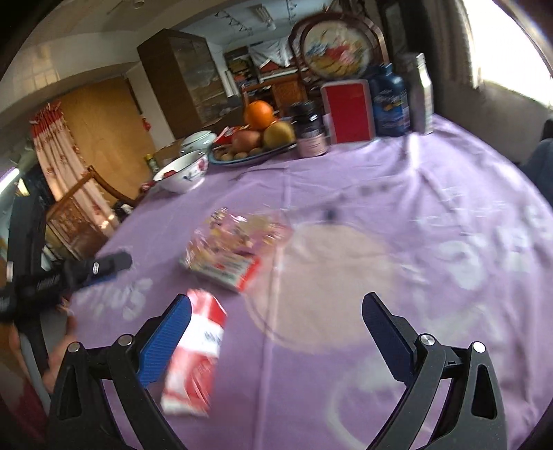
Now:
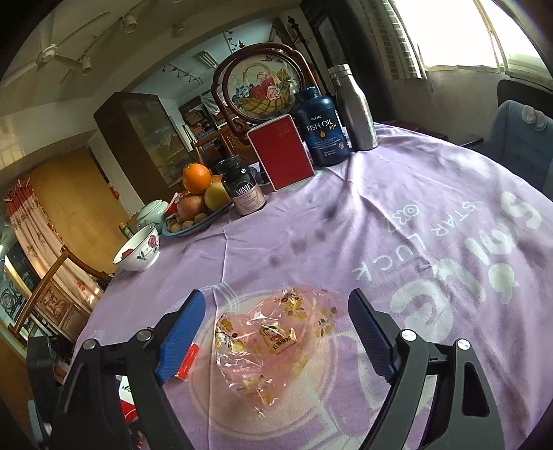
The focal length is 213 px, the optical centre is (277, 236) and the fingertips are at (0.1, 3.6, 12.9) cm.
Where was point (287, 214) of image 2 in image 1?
[348, 165]
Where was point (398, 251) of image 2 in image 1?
[445, 216]
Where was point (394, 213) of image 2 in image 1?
[443, 188]
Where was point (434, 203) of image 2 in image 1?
[475, 193]
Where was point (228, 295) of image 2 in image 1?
[294, 219]
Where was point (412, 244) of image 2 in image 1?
[456, 215]
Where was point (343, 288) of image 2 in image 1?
[400, 230]
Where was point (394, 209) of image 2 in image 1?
[444, 186]
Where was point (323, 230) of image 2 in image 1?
[387, 183]
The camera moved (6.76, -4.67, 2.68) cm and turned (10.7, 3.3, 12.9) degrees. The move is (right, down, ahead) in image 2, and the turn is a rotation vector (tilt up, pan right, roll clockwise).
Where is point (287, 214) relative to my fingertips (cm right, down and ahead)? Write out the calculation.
Same point in image 1: (348, 165)
Lens distortion: too large to triangulate
Depth ≈ 35.8 cm
Right of the camera = (x - centre x) · depth / focal length = (287 - 277) · 35.8 / 213 = 1.7 cm
Down from the camera = (y - centre y) · depth / focal length = (214 - 236) · 35.8 / 213 = -3.7 cm
Offset = (right, down, depth) - fingertips = (1.7, -3.7, 35.8) - (0.1, 3.6, 12.9) = (1.6, -7.3, 22.9) cm
If I closed now, would that point be between the fingertips? no
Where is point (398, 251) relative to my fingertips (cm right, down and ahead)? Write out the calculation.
Same point in image 1: (445, 216)
Lens distortion: too large to triangulate
Depth ≈ 19.8 cm
Right of the camera ≈ 12.7 cm
Down from the camera ≈ 1.7 cm
Offset = (right, down, depth) - fingertips = (12.7, 1.7, 19.8) - (0.1, 3.6, 12.9) = (12.6, -1.9, 6.9) cm
If I closed now, would that point be between the fingertips? no
